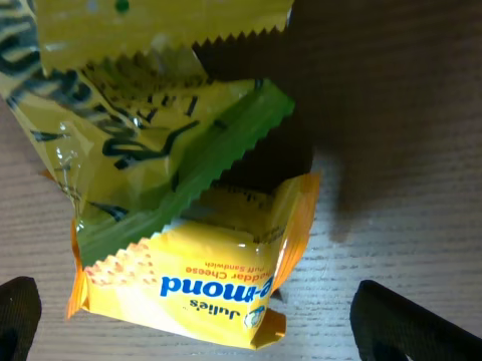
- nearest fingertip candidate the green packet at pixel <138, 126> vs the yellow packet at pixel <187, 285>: yellow packet
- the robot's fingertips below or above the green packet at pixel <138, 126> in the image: below
